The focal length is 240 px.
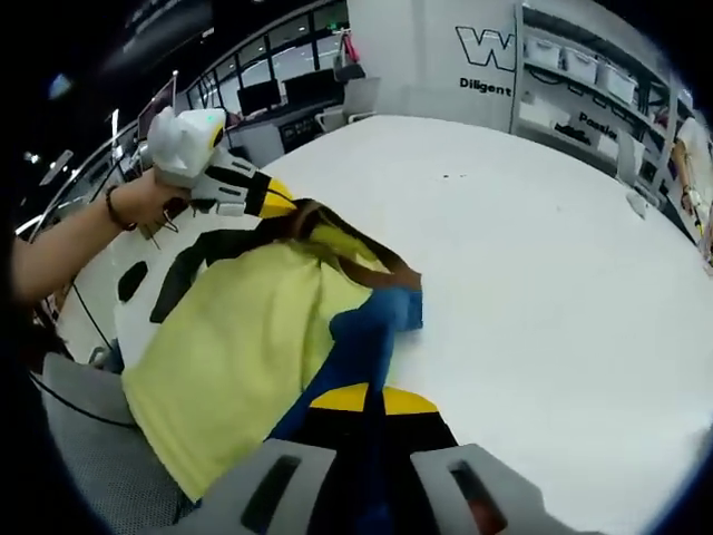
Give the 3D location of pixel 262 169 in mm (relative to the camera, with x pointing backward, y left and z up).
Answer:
(-541, 293, 296)

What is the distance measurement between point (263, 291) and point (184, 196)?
0.144 metres

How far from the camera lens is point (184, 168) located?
0.483 ft

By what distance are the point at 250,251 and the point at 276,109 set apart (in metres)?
2.685

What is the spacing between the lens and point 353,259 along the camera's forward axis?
0.818 ft

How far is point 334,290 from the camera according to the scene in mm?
239

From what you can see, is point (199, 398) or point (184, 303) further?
point (184, 303)

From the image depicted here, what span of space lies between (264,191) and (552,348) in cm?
34.6

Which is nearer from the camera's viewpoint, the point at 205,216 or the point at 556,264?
the point at 556,264

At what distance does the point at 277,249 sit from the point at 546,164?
0.711 metres

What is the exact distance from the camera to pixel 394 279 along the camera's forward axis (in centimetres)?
23.0

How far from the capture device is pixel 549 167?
1.501 ft

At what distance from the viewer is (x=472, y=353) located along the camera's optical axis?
18.3 cm

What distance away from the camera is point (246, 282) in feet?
0.836

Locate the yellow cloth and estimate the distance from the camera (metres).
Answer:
(245, 346), 0.204 metres

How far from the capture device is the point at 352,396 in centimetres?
9.4

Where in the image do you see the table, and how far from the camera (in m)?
[557, 279], 0.222 m

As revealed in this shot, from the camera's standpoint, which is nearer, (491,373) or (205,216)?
(491,373)

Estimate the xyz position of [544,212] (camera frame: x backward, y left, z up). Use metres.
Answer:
(-0.314, -0.300, 0.115)
